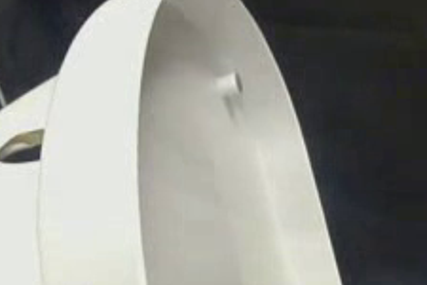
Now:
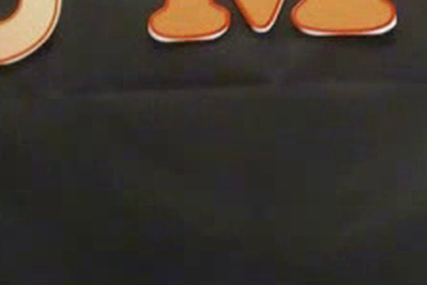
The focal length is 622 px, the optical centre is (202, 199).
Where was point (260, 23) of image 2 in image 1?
out of view
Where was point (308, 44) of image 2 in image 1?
out of view
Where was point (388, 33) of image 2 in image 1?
out of view
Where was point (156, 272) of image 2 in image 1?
out of view
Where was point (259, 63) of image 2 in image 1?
out of view
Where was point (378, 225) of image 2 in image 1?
out of view
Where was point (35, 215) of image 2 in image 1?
out of view
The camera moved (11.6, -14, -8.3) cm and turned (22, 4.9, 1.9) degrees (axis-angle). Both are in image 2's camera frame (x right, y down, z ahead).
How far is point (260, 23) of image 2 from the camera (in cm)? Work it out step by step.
In image 1: out of view, so can't triangulate
Estimated depth: about 97.9 cm
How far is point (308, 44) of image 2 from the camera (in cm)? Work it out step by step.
In image 1: out of view, so can't triangulate
Estimated depth: about 97.6 cm
